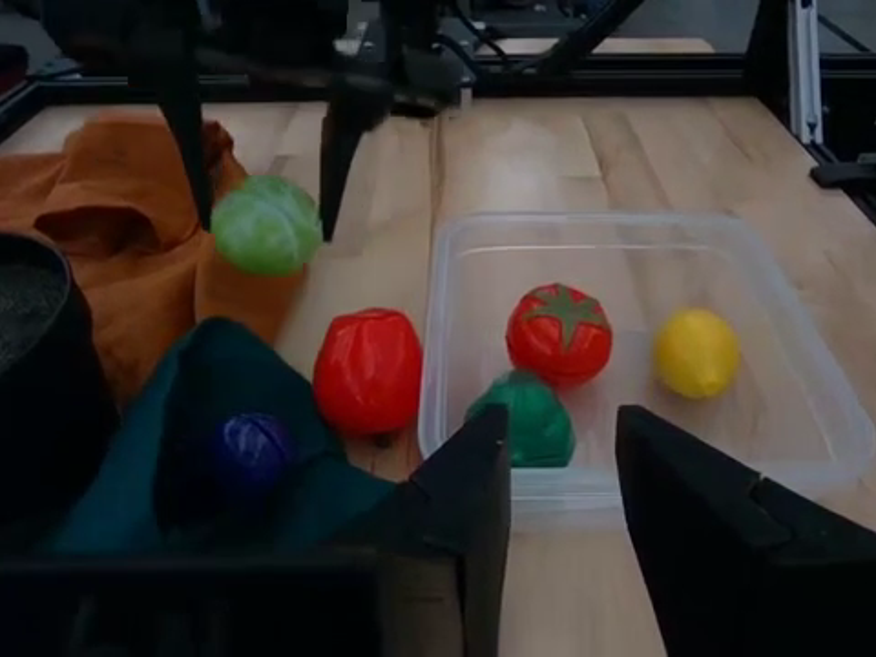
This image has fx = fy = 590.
* **end effector lateral offset to the lemon:** right by 8 centimetres
* **the red pepper located at (367, 371) side-to-side offset:** left by 8 centimetres
* **end effector tip to the tomato distance:** 17 centimetres
* **the green pepper located at (526, 418) fingertip range:** 14 centimetres
